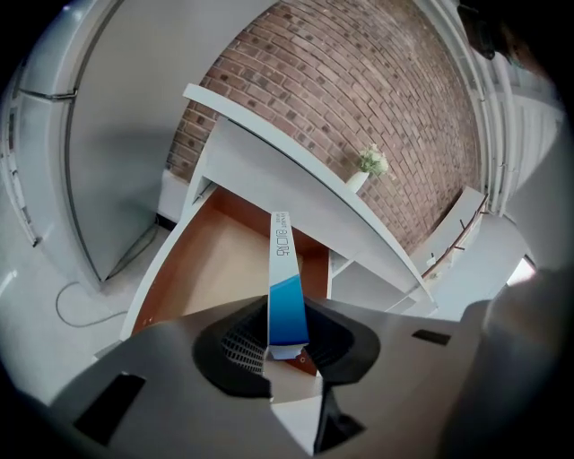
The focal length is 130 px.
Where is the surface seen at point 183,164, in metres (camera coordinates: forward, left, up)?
(0.568, 0.533, 0.348)

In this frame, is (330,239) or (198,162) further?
(330,239)

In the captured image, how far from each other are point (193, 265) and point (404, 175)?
1.197 m

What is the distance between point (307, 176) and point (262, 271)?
22.9 centimetres

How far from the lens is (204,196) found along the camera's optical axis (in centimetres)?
18.6

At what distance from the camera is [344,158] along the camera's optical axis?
25.43 inches

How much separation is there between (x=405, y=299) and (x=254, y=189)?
80.9 cm

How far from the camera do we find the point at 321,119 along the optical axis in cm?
52.9

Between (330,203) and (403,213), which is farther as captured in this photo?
(403,213)

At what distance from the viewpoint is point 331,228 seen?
20.4 cm

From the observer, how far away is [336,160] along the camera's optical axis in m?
0.649

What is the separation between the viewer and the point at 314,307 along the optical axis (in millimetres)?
83

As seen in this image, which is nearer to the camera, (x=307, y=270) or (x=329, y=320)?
(x=329, y=320)

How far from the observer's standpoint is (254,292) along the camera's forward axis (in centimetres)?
27.3

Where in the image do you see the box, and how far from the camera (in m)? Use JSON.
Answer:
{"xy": [285, 268], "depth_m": 0.105}

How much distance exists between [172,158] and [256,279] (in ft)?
2.483

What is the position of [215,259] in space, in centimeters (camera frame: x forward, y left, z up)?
(24.8, 13.9, -5.5)

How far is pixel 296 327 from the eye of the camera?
7.7 cm
